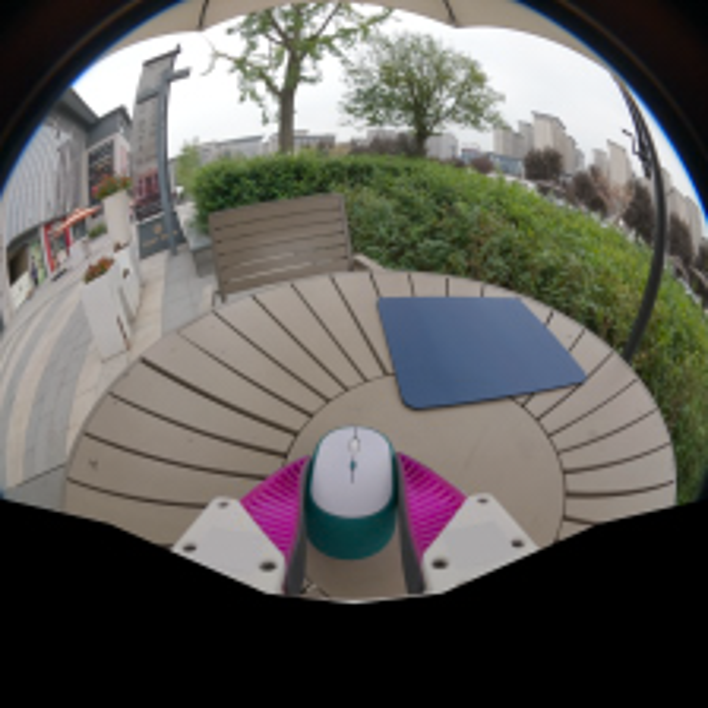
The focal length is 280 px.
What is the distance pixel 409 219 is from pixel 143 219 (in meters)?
4.579

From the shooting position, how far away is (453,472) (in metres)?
0.191

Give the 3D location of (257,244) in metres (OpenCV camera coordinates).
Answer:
(-0.309, -0.345, 0.799)

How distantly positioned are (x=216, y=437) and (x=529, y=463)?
0.902 feet

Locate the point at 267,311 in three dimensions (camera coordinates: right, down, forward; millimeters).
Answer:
(-127, -61, 386)

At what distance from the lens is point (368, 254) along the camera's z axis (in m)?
2.241

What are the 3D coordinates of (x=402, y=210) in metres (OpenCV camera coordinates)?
(0.416, -1.223, 2.123)

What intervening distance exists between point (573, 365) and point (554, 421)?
0.117 meters

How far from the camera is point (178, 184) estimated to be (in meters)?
3.176

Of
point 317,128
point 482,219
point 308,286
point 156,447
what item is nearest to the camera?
point 156,447

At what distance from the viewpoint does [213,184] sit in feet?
7.459

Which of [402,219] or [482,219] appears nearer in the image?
[482,219]

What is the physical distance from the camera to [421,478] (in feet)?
0.376

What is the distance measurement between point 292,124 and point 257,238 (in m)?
4.125

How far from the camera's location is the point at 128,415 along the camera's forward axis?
0.222 m

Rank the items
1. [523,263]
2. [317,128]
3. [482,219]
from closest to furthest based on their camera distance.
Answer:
[523,263] < [482,219] < [317,128]

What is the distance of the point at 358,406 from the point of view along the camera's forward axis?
0.249 meters

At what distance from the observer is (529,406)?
237 mm

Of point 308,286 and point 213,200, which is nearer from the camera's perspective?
point 308,286

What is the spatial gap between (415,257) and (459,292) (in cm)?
172.1

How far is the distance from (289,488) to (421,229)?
2184 mm

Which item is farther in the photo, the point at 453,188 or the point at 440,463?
the point at 453,188

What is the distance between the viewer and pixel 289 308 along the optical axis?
39.2cm
